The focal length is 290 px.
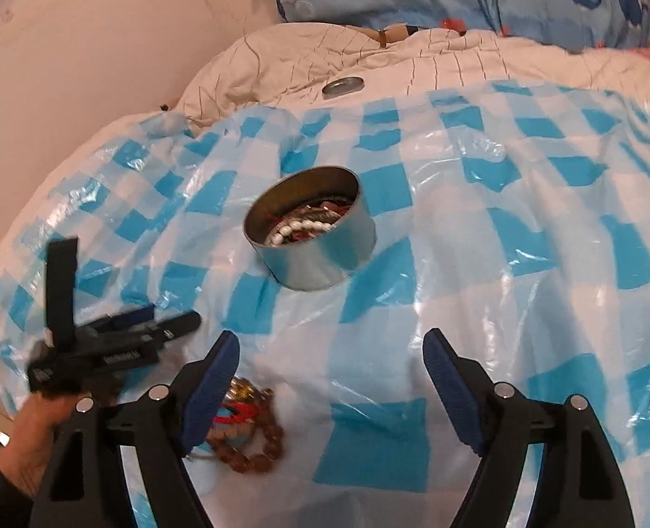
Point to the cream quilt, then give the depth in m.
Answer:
[376,58], 0.616 m

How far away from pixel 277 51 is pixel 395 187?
800mm

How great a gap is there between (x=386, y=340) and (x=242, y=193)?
0.215 meters

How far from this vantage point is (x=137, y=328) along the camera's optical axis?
0.172 metres

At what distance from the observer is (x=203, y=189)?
298 millimetres

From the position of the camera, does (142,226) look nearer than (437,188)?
No

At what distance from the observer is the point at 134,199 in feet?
1.280

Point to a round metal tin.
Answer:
(312, 235)

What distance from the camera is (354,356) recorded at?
153 mm

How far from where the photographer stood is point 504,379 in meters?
0.118

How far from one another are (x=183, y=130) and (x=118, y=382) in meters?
0.532

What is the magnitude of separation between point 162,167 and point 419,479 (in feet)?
1.831

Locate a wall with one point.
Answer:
[98,45]

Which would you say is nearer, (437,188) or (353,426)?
(353,426)

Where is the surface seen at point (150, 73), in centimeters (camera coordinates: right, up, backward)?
(-59.4, 63.9, -66.3)

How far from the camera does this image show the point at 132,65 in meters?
0.594

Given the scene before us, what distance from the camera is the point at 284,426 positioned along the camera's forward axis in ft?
0.500

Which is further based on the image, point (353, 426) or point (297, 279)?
point (297, 279)

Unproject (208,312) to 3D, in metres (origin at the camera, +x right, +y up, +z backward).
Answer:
(-0.105, -0.044, -0.239)

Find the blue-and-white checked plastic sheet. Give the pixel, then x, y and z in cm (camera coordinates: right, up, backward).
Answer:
[491,285], at (9.3, -1.2, -14.0)

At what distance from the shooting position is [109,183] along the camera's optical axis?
1.208ft
